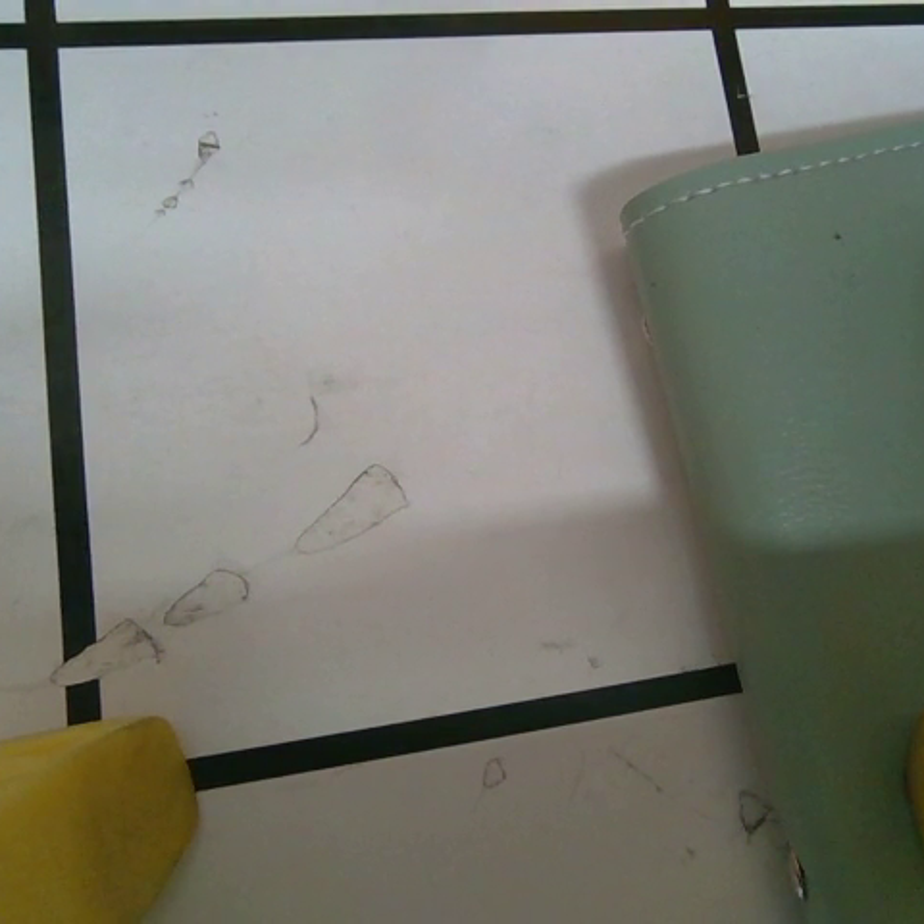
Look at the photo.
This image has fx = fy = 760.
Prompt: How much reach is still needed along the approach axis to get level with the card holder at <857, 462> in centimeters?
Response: about 1.6 centimeters

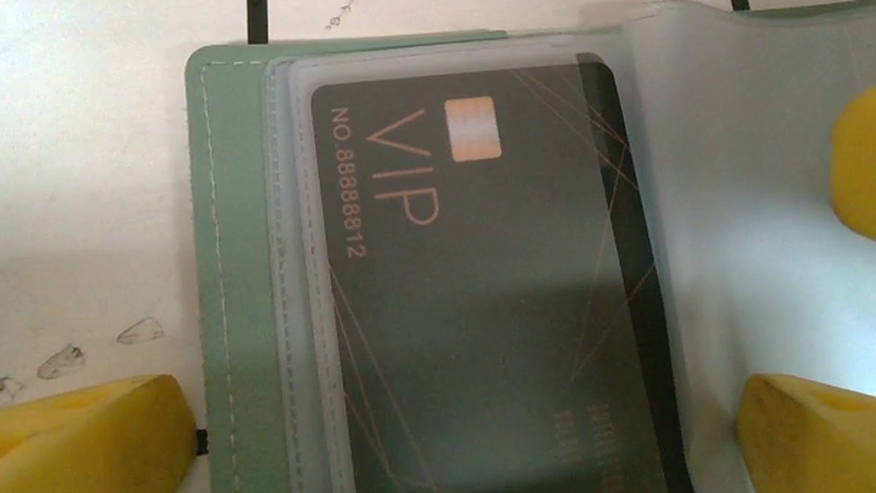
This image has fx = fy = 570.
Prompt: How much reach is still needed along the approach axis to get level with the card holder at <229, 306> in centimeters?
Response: about 0.6 centimeters

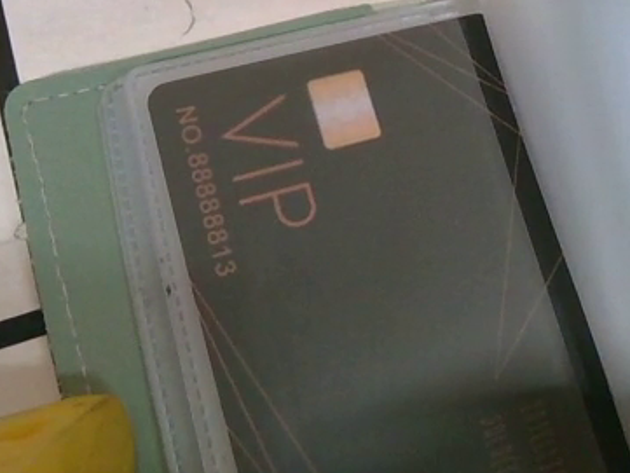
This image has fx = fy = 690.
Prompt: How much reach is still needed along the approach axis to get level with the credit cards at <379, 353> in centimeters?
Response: about 0.8 centimeters

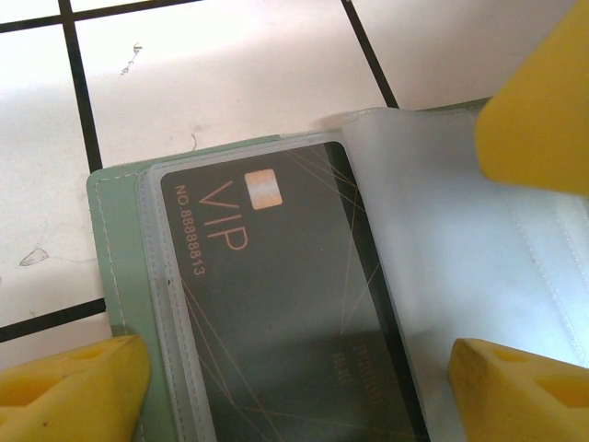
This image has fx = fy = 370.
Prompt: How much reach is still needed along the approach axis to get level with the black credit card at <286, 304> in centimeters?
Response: about 1.0 centimeters

